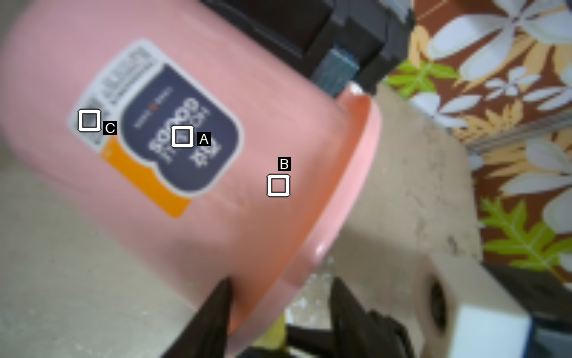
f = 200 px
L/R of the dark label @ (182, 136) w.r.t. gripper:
left
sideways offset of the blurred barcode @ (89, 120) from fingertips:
87 millimetres left
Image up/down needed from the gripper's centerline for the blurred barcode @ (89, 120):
up
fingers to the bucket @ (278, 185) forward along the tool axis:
15 millimetres
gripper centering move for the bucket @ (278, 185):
3 millimetres left, 45 millimetres up
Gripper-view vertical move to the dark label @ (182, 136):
up
